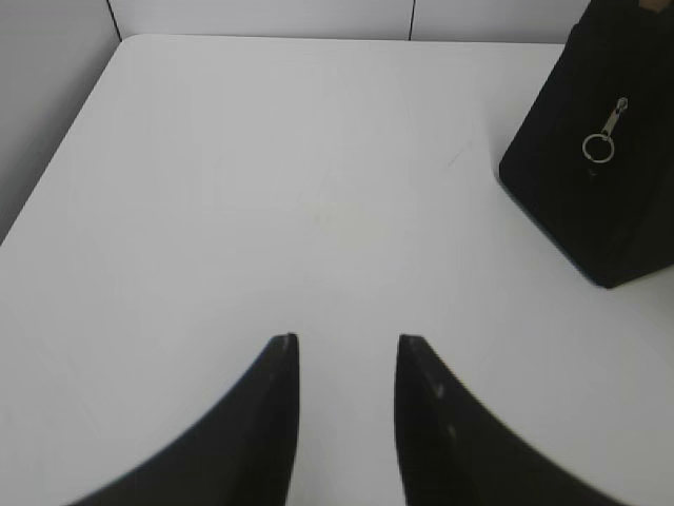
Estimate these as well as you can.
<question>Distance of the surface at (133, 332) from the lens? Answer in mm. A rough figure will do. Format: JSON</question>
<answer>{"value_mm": 403}</answer>
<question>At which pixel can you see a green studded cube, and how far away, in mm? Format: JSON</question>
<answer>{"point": null, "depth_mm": null}</answer>
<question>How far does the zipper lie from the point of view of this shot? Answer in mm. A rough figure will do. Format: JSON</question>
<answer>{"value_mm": 408}</answer>
